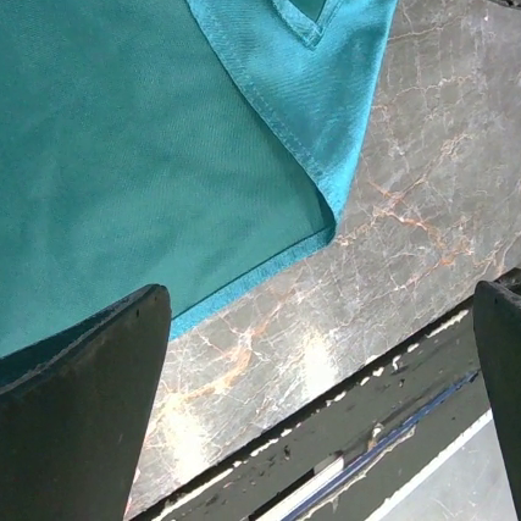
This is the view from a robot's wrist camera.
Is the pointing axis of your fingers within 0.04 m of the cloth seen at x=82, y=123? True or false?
False.

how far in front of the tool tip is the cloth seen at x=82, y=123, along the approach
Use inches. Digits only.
2.8

